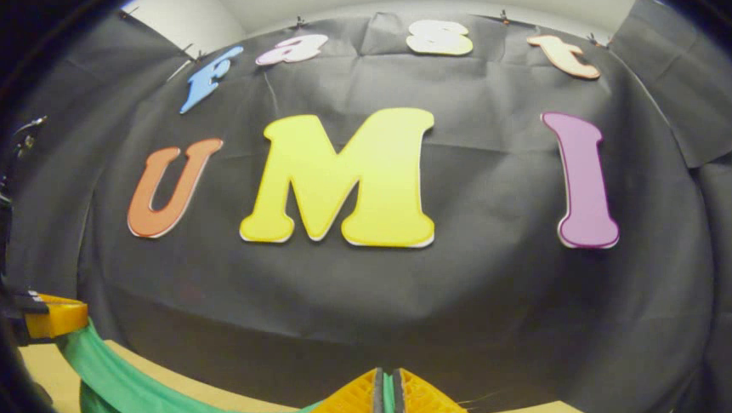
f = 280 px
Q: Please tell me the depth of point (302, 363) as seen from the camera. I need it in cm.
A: Point (302, 363) sits about 34.5 centimetres away.
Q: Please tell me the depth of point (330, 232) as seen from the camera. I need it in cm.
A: Point (330, 232) sits about 42.0 centimetres away.
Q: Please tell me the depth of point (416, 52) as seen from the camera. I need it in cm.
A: Point (416, 52) sits about 64.5 centimetres away.
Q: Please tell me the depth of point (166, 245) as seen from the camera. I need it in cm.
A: Point (166, 245) sits about 46.1 centimetres away.
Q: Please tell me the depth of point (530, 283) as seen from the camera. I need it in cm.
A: Point (530, 283) sits about 33.3 centimetres away.
